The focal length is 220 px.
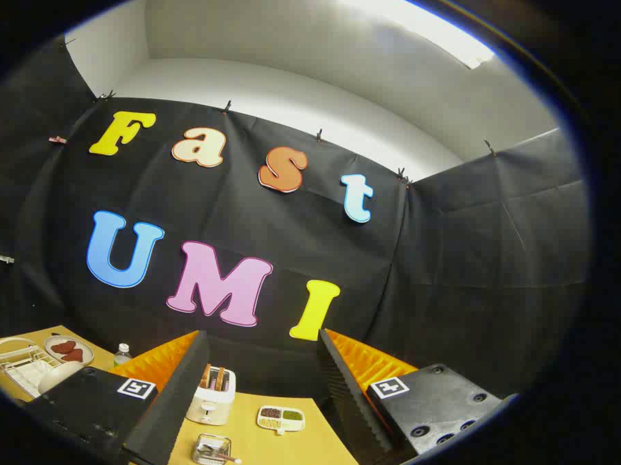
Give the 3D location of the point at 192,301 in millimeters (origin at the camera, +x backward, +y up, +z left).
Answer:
(-683, -283, 410)

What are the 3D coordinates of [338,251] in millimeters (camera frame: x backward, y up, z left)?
(-950, -90, -120)

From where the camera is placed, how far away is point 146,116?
722 mm

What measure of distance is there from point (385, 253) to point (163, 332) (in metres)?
1.035

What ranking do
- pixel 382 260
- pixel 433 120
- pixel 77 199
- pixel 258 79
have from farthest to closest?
pixel 433 120
pixel 258 79
pixel 382 260
pixel 77 199

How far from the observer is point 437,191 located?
3.323ft

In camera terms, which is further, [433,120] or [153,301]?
[433,120]

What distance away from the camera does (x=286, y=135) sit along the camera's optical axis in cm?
98.4

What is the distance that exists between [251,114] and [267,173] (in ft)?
1.672

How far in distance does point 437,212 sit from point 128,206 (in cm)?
135.0

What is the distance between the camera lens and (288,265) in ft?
2.791

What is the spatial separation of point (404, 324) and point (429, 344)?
17.2 centimetres

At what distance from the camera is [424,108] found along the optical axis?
5.076 ft

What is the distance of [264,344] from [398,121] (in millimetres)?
2118

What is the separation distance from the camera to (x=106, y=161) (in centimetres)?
61.6

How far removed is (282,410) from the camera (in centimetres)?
50.3

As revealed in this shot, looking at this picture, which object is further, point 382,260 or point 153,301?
point 382,260

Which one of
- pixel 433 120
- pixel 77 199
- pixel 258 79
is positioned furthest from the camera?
pixel 433 120

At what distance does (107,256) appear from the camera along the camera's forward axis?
0.575 meters

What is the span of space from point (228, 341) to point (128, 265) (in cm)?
49.8

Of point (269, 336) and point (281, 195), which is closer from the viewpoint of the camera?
point (269, 336)

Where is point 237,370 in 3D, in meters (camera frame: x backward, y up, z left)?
(-0.683, -0.619, 0.256)

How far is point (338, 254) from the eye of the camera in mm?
946
